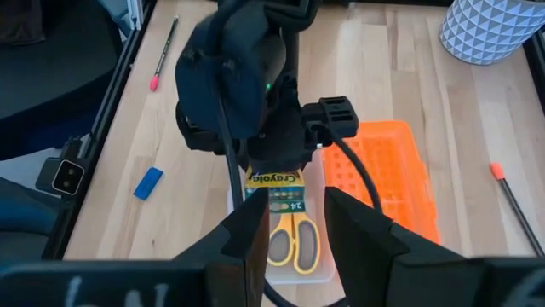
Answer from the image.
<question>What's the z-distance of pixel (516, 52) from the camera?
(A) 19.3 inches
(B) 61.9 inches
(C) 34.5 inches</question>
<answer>A</answer>
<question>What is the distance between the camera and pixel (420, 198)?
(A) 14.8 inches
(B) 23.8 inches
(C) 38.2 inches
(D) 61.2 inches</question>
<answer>A</answer>
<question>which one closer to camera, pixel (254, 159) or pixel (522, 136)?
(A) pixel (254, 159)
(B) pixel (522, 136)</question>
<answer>A</answer>
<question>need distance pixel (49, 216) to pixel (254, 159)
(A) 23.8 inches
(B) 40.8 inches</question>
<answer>B</answer>
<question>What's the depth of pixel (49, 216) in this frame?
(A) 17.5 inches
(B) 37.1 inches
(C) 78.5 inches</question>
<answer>B</answer>
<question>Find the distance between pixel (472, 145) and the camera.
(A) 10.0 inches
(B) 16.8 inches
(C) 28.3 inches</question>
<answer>B</answer>
